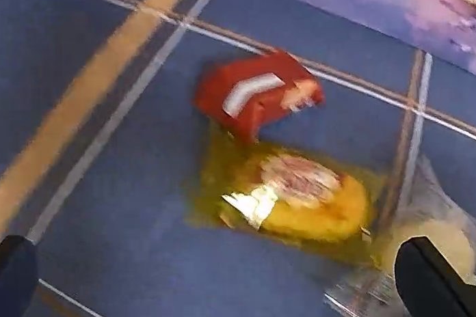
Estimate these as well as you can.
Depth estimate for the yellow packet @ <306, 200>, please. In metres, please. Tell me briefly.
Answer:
From the lens, the yellow packet @ <306, 200> is about 0.219 metres away.
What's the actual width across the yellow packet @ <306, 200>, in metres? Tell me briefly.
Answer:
The estimated width of the yellow packet @ <306, 200> is 0.053 metres.
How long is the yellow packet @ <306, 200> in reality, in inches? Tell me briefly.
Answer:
The longest side of the yellow packet @ <306, 200> is approximately 4.0 inches.
